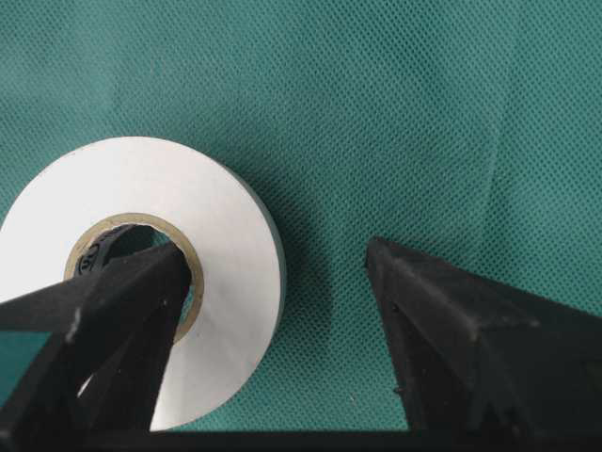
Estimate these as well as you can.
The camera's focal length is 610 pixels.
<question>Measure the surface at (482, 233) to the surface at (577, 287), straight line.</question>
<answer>0.030 meters.</answer>
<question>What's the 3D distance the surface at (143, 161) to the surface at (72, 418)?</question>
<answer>0.076 meters.</answer>
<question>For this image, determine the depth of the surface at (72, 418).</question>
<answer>0.094 meters.</answer>
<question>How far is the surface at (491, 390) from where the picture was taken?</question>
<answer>0.090 meters.</answer>
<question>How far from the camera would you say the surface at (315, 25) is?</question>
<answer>0.172 meters.</answer>
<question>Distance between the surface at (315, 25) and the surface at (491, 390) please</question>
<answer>0.118 meters.</answer>
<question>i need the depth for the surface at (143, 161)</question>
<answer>0.154 meters.</answer>
